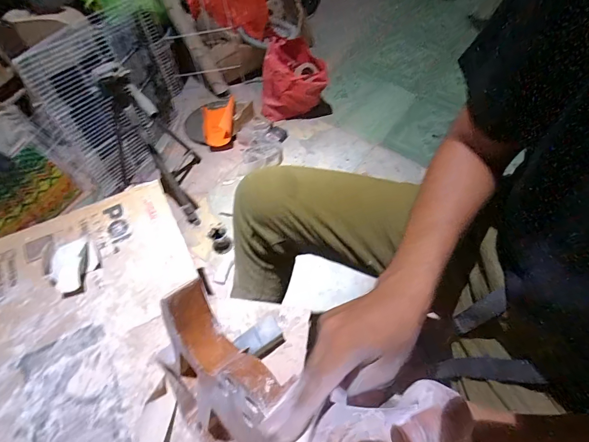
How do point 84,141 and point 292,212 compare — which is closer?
point 292,212

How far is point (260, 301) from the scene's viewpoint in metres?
0.63

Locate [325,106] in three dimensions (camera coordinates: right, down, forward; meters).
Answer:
(0.138, -0.502, 1.481)

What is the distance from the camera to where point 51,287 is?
639 millimetres

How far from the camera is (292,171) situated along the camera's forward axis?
538 mm

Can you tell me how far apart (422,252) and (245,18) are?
4.809 feet

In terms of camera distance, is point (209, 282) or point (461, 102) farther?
point (461, 102)

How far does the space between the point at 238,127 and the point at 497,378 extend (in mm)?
1214

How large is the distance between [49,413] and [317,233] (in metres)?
0.51

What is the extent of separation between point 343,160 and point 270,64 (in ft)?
1.55

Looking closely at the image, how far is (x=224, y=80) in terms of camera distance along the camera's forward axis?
5.093ft

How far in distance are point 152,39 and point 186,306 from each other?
125.2 cm

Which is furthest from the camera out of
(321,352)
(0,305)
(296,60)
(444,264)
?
(296,60)

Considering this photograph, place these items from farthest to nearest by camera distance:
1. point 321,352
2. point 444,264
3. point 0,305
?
1. point 0,305
2. point 444,264
3. point 321,352

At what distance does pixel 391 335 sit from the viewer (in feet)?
0.94

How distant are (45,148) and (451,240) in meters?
1.27

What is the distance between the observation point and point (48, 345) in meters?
0.58

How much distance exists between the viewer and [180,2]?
1.34m

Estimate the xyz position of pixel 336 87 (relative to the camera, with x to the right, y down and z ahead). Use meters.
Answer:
(0.192, -0.609, 1.540)

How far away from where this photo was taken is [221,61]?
144.2cm

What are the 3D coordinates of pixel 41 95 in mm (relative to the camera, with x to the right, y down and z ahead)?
(-716, -356, 959)

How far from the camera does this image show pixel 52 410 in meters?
0.53

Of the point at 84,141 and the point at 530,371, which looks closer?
the point at 530,371
